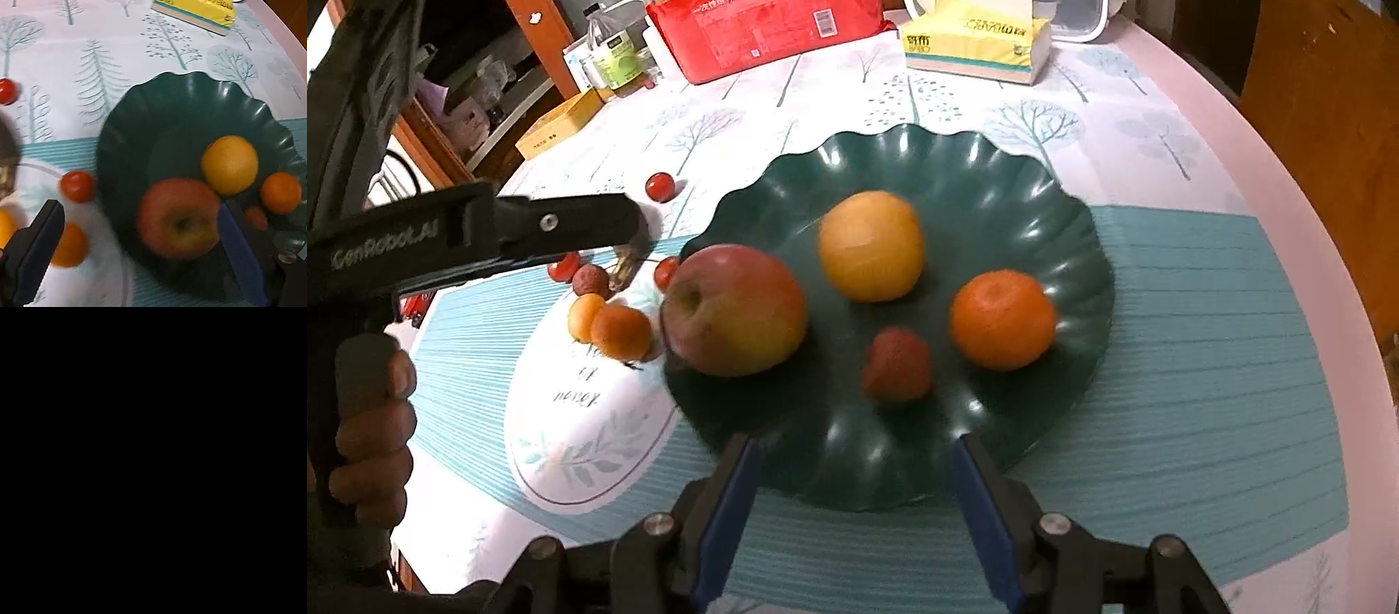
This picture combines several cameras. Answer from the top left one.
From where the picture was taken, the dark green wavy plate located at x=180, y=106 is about 28cm away.
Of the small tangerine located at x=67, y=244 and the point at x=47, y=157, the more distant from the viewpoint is the point at x=47, y=157.
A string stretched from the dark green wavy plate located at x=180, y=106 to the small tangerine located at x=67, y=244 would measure 19cm.
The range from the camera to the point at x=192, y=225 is 17cm.
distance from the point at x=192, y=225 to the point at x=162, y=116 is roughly 13cm
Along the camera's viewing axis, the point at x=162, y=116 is 27cm out.
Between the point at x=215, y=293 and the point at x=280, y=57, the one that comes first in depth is the point at x=215, y=293.
